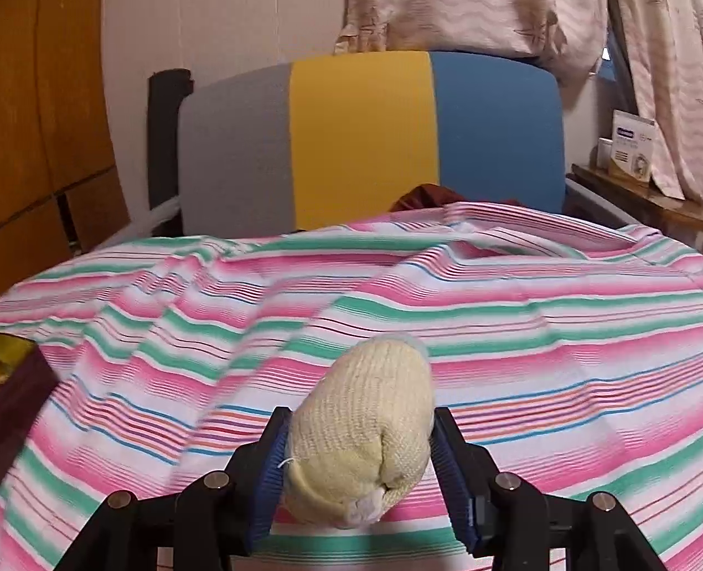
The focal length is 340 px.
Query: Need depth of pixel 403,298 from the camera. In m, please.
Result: It's roughly 0.282m from the lens.
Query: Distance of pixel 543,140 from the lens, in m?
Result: 0.752m or so.
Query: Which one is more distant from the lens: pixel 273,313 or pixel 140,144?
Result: Farther: pixel 140,144
